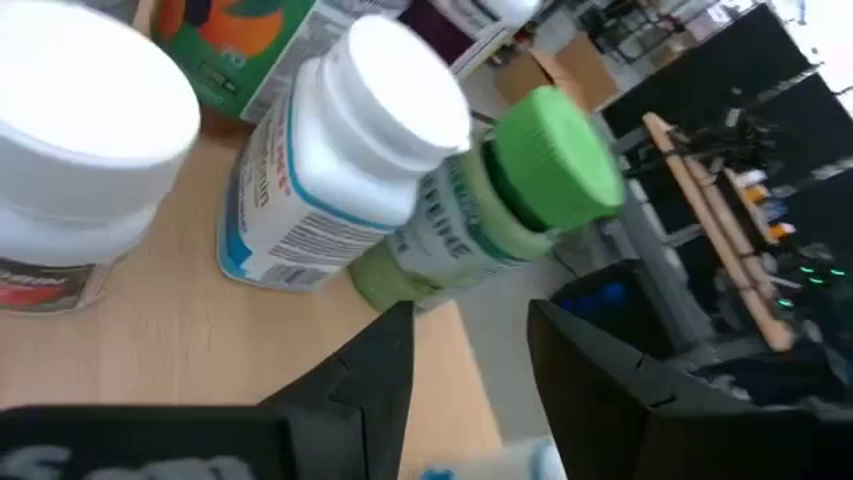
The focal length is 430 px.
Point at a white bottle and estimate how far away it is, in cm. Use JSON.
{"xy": [363, 131], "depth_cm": 9.9}
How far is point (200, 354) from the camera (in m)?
0.125
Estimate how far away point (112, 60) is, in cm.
7.4
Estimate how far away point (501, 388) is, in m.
1.792
